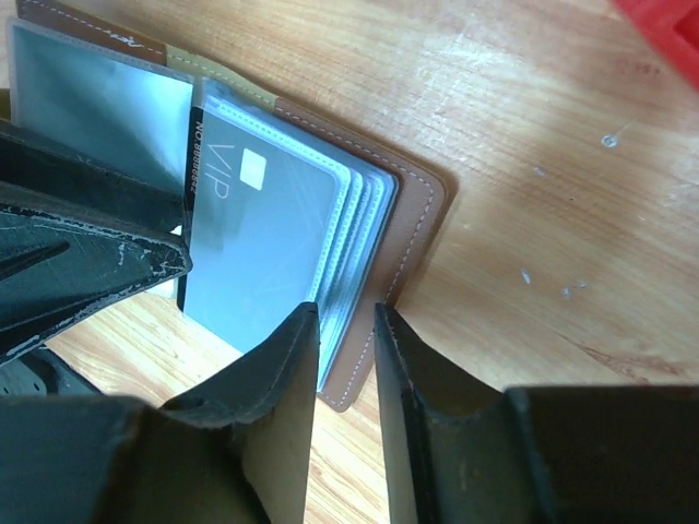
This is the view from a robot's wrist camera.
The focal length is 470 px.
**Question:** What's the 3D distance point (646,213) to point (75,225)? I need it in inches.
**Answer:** 5.8 in

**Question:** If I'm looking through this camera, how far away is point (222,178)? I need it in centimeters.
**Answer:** 15.6 cm

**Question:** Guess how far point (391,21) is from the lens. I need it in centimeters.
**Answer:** 11.8 cm

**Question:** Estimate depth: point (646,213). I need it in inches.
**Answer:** 4.2 in

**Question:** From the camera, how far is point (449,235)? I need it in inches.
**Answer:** 5.3 in

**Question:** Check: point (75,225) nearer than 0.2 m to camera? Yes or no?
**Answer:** Yes

